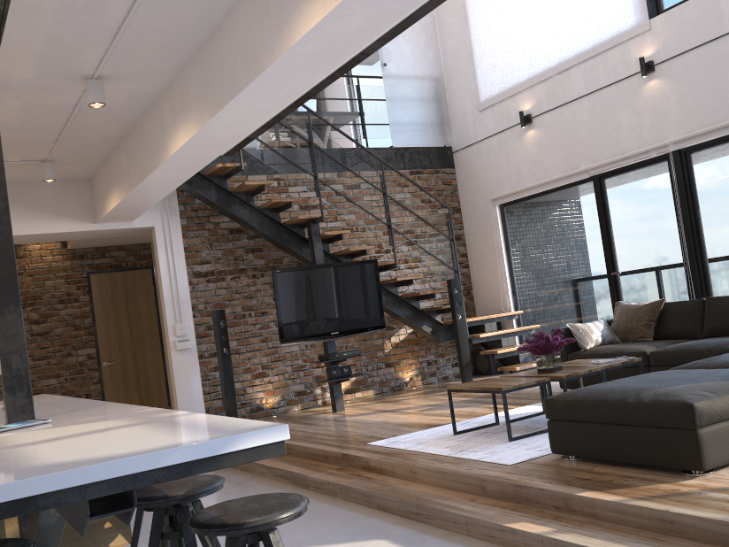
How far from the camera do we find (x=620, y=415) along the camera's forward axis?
3.84m

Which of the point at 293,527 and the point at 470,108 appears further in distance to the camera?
the point at 470,108

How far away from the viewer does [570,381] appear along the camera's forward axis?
6.94 meters

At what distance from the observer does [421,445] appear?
17.5 feet

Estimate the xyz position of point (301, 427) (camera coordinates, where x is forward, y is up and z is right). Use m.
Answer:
(7.26, -1.42, -0.59)

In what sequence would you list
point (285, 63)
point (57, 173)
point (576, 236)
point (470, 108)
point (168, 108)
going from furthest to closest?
point (470, 108), point (576, 236), point (57, 173), point (168, 108), point (285, 63)

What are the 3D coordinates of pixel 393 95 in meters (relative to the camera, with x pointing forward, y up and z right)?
(9.72, 2.20, 0.36)

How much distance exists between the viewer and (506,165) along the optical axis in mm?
9255

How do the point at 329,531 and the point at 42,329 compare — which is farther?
the point at 42,329

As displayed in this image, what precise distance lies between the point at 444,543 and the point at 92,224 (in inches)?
215

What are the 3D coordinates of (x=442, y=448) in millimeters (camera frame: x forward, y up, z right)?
(5115, -1144, 513)

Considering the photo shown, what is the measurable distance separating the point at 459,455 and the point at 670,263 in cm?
376

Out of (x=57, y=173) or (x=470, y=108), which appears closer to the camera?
(x=57, y=173)

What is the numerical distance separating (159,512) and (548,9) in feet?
23.8

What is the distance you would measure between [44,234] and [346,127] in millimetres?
3704

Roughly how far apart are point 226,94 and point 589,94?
15.8 feet

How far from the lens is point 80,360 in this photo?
30.6 ft

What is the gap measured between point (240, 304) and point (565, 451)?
4.97 meters

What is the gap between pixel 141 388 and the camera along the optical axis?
31.5ft

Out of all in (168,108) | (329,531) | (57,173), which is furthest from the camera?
(57,173)

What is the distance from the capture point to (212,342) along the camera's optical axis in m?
8.31

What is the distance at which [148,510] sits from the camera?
3.26 meters

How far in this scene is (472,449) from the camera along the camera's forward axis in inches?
194
